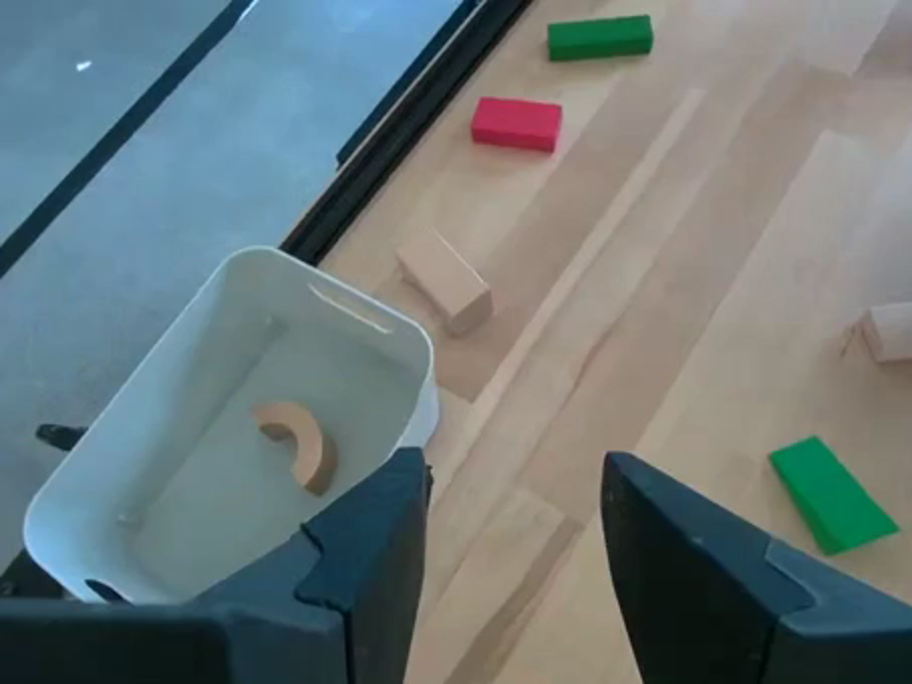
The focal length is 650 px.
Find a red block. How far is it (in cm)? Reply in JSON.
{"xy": [516, 123], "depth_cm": 45.8}
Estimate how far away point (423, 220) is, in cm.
45.4
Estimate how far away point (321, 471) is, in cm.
37.1
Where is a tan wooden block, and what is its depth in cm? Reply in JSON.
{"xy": [439, 272], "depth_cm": 40.4}
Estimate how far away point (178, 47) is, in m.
1.78
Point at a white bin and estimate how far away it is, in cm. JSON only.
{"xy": [172, 499], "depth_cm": 39.6}
